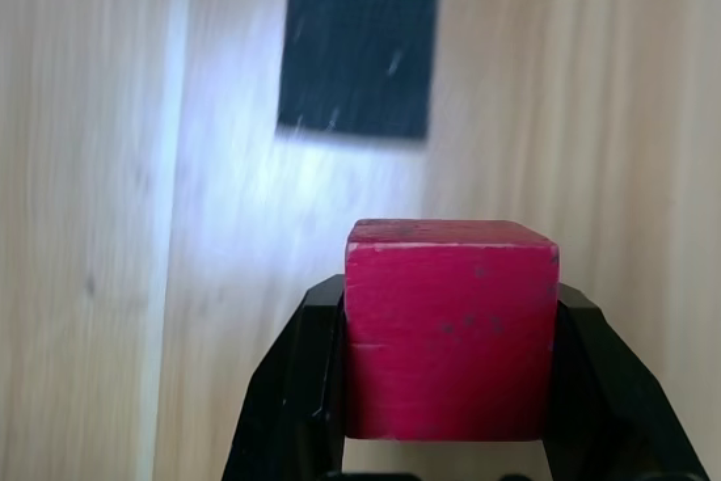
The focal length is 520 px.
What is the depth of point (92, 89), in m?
0.172
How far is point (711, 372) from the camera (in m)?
0.167
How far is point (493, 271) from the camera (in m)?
0.098
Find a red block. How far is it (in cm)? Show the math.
Position in the image: (448, 327)
Edges: (344, 328), (553, 334)
Span in the image = sqrt((553 - 344)^2 + (334 - 328)^2) = 209 px
Physical span: about 4.1 cm
Distance from the camera = focal length * physical span / span in the image = 520 * 4.1 / 209 = 10.2 cm
